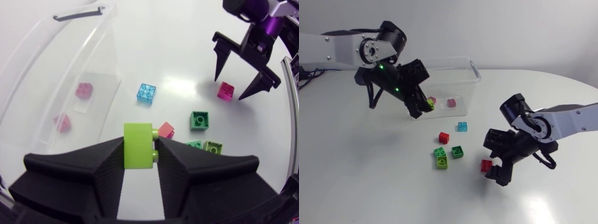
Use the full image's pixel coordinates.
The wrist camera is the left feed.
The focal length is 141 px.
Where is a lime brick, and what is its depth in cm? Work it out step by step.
Location: (139, 145)
Opposite edges: (140, 123), (140, 169)
Span in pixels = 169 - 123 = 46 px
Physical span ~ 3.1 cm
Distance from the camera = focal length * physical span / span in pixels = 141 * 3.1 / 46 = 9.5 cm
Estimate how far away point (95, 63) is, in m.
0.187
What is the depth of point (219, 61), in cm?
24.0
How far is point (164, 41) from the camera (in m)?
0.368
